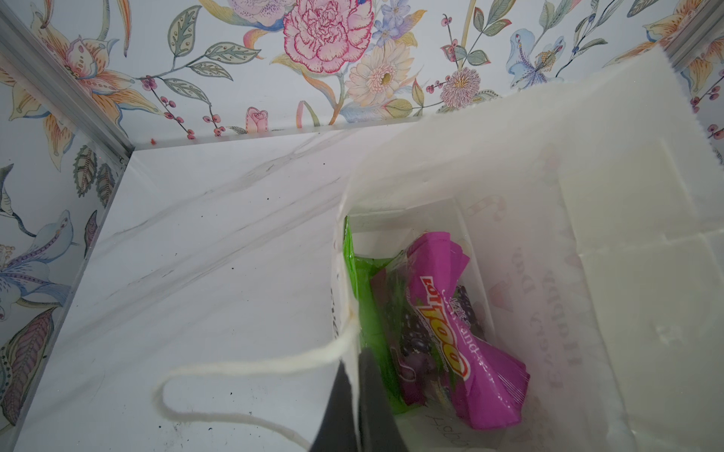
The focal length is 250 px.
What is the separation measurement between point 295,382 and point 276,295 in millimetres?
108

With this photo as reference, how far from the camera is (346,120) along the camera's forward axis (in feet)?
1.898

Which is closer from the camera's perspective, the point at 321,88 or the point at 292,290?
the point at 292,290

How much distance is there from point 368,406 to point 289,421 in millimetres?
293

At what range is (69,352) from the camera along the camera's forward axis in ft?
1.059

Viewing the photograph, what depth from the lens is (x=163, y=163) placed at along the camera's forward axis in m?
0.486

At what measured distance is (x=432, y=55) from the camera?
50.7 cm

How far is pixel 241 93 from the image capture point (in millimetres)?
495

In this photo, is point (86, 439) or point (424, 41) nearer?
point (86, 439)

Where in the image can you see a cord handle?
(251, 368)

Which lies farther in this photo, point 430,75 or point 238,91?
point 430,75

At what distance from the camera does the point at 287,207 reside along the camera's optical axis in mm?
440

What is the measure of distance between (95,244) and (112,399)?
227 millimetres

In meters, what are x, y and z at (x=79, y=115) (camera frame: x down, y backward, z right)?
(-0.170, -0.445, -0.490)

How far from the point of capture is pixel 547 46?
0.535 meters

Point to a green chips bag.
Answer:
(362, 298)

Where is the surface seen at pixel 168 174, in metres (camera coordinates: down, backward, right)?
(-0.078, -0.472, -0.354)

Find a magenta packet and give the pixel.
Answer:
(462, 332)

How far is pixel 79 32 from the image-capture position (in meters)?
0.380

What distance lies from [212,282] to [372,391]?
372mm
